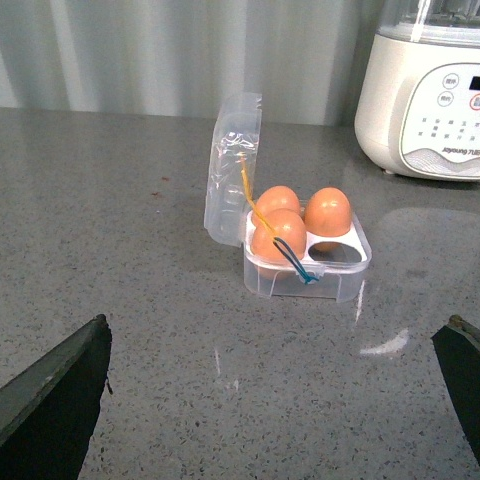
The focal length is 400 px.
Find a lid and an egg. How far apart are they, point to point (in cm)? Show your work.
Lid: pixel (236, 132), depth ≈ 26.0 cm
Egg: pixel (279, 197), depth ≈ 34.2 cm
Offset across the image ≈ 4.9 cm
Depth offset = 34.2 − 26.0 = 8.2 cm
Straight-line distance = √(offset across the image² + depth offset²) = √(4.9² + 8.2²) = 9.6 cm
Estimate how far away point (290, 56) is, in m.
0.695
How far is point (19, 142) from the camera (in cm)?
59.4
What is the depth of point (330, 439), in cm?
22.0
